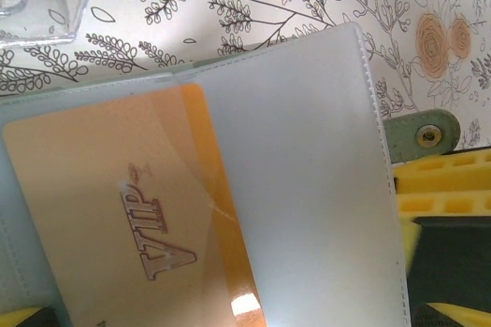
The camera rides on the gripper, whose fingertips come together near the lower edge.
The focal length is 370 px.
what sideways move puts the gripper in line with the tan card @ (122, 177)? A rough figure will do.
3 cm left
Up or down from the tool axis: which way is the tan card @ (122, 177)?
up
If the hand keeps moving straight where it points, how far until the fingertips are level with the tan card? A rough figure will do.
2 cm
